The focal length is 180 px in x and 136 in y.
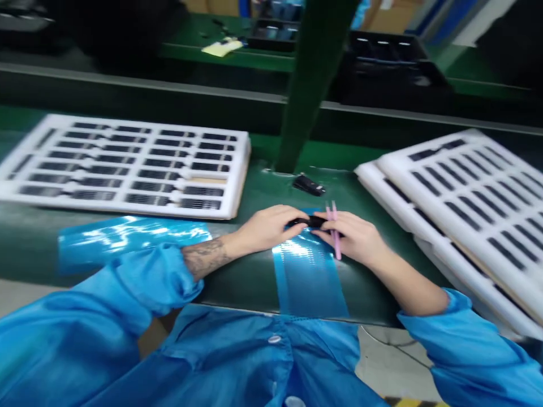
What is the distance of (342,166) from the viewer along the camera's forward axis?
43.9cm

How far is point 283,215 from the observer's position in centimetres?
29.4

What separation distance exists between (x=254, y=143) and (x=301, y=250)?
0.39m

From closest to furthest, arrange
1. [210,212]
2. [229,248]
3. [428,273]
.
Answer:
[229,248] → [210,212] → [428,273]

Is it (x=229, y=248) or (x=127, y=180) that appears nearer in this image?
(x=229, y=248)

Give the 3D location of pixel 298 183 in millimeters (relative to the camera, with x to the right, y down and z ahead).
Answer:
(58, -57, 391)

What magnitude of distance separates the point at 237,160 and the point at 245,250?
0.23 metres

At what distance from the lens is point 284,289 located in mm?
303

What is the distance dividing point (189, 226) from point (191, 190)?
94mm

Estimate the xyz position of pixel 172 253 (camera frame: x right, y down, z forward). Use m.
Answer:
(-0.144, 0.096, 0.256)

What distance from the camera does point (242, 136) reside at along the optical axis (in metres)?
0.38

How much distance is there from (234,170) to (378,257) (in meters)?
0.31

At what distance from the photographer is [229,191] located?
325mm

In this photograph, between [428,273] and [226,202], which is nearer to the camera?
[226,202]

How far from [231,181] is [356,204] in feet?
0.94

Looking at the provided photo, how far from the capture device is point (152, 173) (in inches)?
13.14

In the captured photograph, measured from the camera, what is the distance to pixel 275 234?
28.3 centimetres

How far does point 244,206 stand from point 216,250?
0.13 metres

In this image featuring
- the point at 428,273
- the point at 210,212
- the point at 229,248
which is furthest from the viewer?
the point at 428,273

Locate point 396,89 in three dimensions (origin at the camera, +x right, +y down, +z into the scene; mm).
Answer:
(353, -429, 509)

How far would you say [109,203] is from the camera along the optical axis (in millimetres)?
294

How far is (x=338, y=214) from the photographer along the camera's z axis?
0.31m
